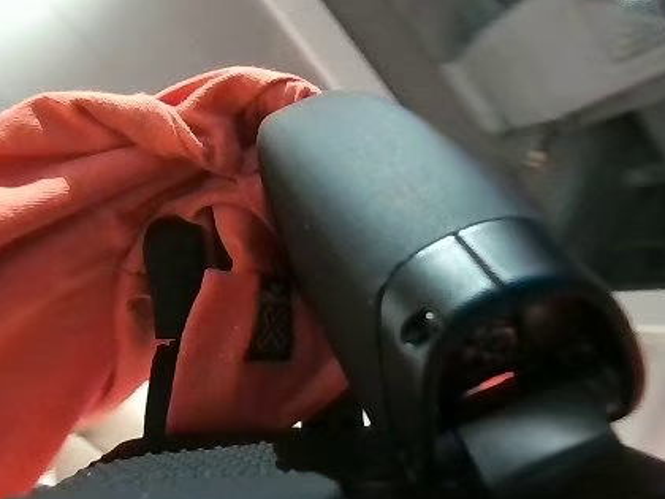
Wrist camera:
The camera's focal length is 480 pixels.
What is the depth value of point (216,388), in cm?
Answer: 8.6 cm
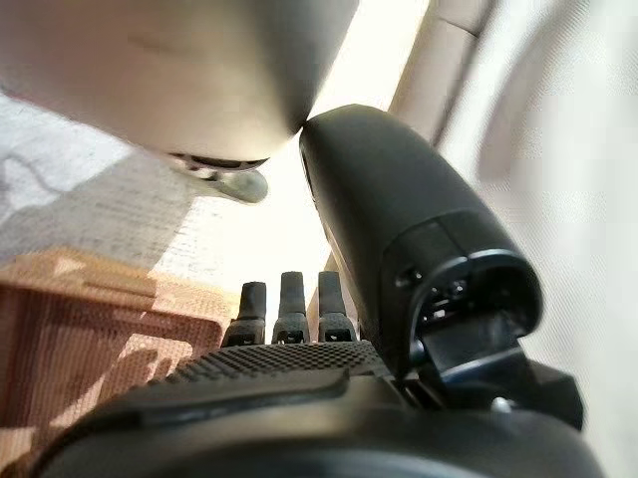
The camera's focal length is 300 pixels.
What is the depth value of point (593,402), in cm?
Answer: 30.1 cm
